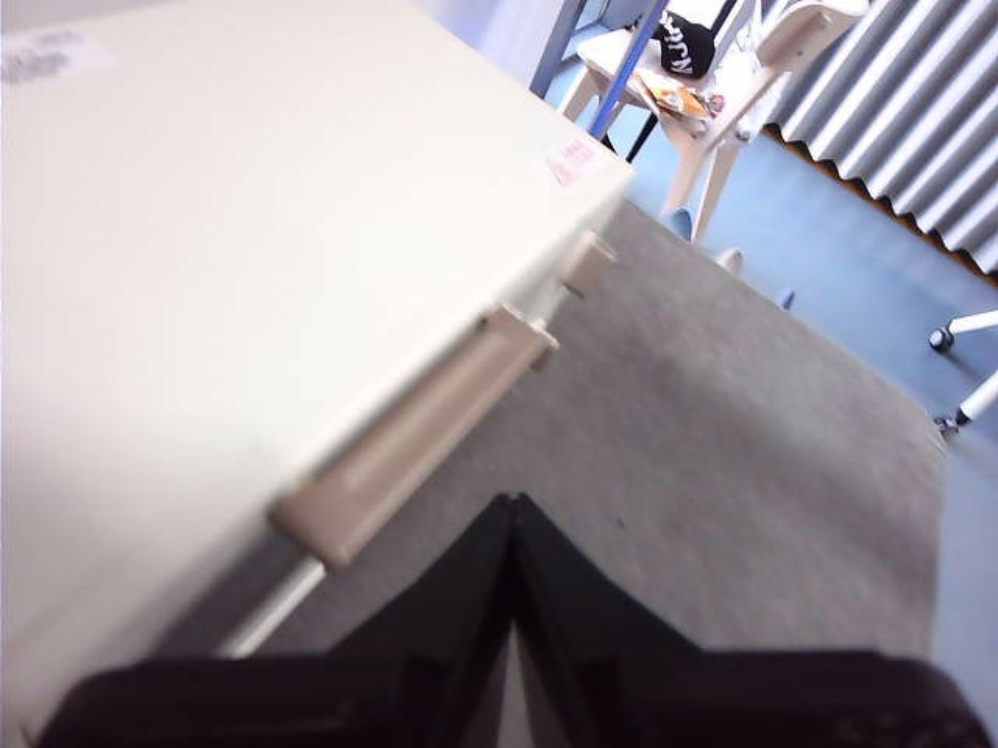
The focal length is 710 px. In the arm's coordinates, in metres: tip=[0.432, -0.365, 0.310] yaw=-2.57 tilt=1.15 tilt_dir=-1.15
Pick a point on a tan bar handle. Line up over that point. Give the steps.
Tan bar handle: at (418, 441)
Spot straight below the gripper: (406, 709)
Error right in the picture ≈ -0.003 m
Error up in the picture ≈ 0.093 m
Picture right, in the arm's axes = (cos(yaw), sin(yaw)) = (cos(-2.57), sin(-2.57)) = (-0.841, -0.541)
Picture up, in the arm's axes = (-sin(yaw), cos(yaw)) = (0.541, -0.841)
Move = error right × picture right + error up × picture up = -0.003 × (-0.841, -0.541) + 0.093 × (0.541, -0.841) = (0.053, -0.077) m
New position = tip + move = (0.432, -0.365) + (0.053, -0.077) = (0.485, -0.442) m
Distance to move = √(0.053² + (-0.077)²) = 0.093 m
Already lined up (within 0.02 m)? 0.093 ≥ 0.02, so no
